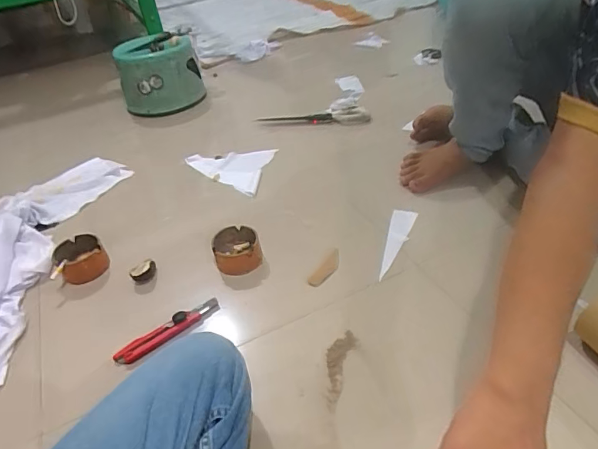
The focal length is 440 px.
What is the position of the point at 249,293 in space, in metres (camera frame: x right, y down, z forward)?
(-0.083, 0.117, 0.750)

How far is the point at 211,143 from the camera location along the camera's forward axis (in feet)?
4.526

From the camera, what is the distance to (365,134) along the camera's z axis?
1.190 metres

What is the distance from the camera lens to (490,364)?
0.391 meters

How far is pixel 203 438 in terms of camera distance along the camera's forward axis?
44.2 centimetres

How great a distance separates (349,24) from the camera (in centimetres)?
209.1

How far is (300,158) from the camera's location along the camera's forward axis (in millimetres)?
1127

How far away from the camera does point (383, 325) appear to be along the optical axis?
0.669 meters

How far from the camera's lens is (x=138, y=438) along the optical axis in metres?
0.427

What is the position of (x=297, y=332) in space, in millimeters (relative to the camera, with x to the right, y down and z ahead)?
(-2, 163, 669)

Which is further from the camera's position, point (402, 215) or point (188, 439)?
point (402, 215)

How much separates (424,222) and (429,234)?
0.038 m

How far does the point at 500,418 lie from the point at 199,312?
1.550 feet

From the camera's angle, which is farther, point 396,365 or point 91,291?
point 91,291

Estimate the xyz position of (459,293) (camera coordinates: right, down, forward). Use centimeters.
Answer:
(26.0, 11.2, 71.9)

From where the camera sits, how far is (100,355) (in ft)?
2.270

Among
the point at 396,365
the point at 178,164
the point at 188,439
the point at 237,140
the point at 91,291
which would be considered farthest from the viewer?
the point at 178,164

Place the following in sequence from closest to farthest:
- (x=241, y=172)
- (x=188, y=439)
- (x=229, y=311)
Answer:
1. (x=188, y=439)
2. (x=229, y=311)
3. (x=241, y=172)

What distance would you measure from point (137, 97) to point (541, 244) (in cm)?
129.8

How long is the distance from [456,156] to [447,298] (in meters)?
0.373

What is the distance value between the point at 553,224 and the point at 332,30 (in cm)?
192.9

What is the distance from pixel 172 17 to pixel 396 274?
247.3cm

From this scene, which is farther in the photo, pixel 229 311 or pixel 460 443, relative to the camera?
pixel 229 311
